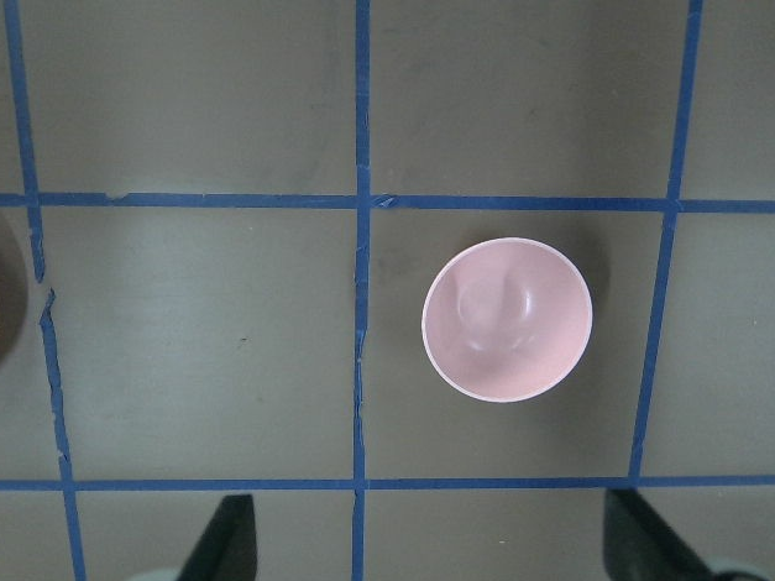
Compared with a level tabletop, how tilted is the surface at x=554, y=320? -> 61 degrees.
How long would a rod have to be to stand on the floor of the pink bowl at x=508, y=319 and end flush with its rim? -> 5.0 centimeters.
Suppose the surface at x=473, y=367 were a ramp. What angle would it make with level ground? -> 65 degrees.
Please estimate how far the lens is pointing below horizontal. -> 76 degrees.
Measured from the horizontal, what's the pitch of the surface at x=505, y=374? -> 65 degrees.
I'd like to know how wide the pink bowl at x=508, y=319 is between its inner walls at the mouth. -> 11.4 centimeters.
